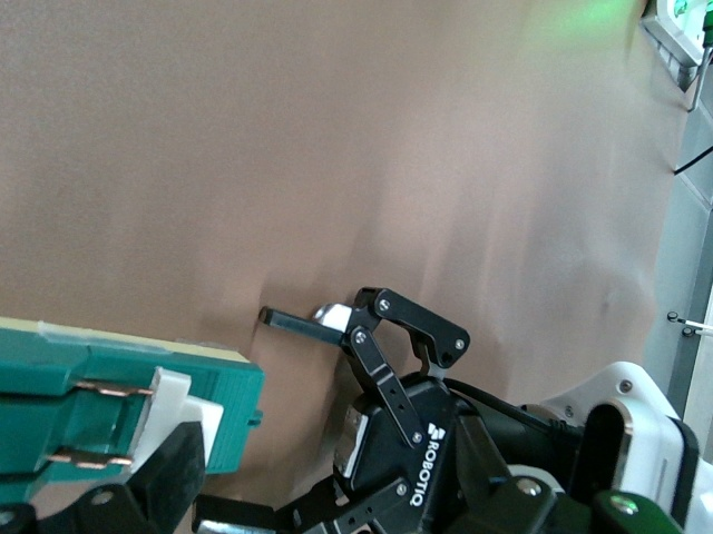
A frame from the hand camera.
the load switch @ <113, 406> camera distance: 14 centimeters
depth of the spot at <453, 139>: 28 centimeters
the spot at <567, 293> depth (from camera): 41 centimeters
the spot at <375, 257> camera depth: 25 centimeters
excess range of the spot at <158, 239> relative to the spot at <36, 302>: 2 centimeters
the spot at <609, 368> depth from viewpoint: 23 centimeters
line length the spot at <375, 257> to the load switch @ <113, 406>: 15 centimeters
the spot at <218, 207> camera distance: 19 centimeters
